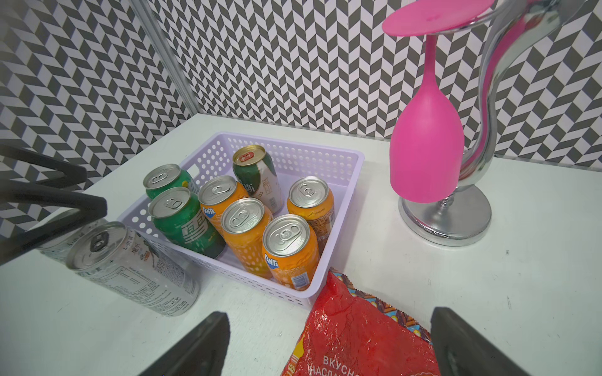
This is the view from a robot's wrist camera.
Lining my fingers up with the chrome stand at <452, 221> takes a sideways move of twenty-two centimetres to the right.
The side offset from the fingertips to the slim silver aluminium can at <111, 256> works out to twenty-one centimetres to the left.
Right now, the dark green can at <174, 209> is twenty-seven centimetres from the gripper tips.
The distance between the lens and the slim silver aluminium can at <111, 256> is twenty-one centimetres.
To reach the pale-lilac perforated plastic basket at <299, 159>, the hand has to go left.
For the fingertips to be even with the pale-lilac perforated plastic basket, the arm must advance thirty-four centimetres.
